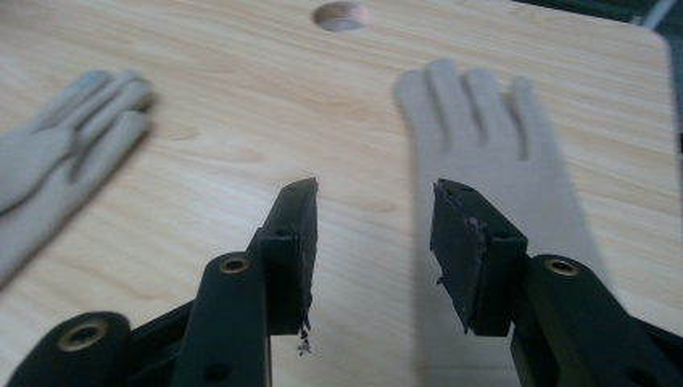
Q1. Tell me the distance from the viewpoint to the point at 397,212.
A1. Approximately 18.8 cm

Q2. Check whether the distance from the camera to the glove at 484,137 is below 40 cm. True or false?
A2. True

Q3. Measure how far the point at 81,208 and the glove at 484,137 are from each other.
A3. Approximately 22.6 cm

